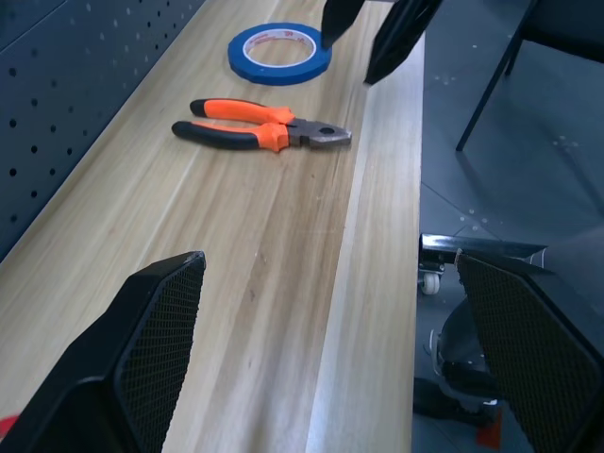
Input: What's the distance between the surface at (348, 266) and the pliers near (273, 136)?
Output: Around 12.6 cm.
Input: Judging by depth only, is the pliers near (273, 136) nearer to the viewer than the surface at (253, 71)?
Output: yep
Input: Compute the depth of the surface at (410, 264) in camera coordinates.
Output: Somewhere near 25.1 cm.
Input: Of the surface at (243, 144) and the surface at (348, 266), which is a longer way from the camera?
Output: The farther one is the surface at (243, 144).
Input: Estimate the camera's range to the surface at (113, 223).
Output: Around 27.5 cm.
Input: From where this photo was taken, how far away is the surface at (215, 167)?
Output: 30.5 cm.
Input: Please report the distance between the lens and the surface at (406, 394).
Output: I'd say 20.6 cm.
